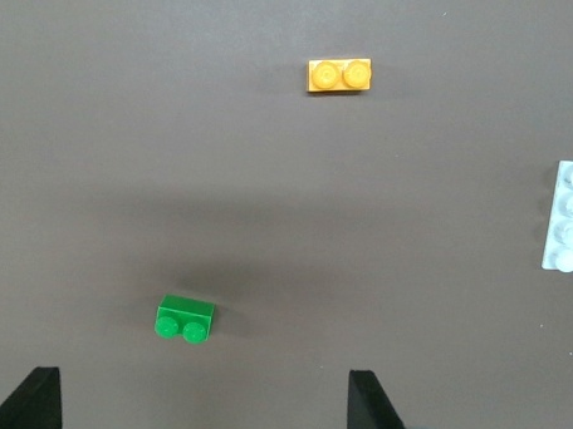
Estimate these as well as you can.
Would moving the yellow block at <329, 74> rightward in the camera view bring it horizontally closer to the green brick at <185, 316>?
no
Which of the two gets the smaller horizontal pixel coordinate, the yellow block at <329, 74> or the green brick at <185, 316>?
the green brick
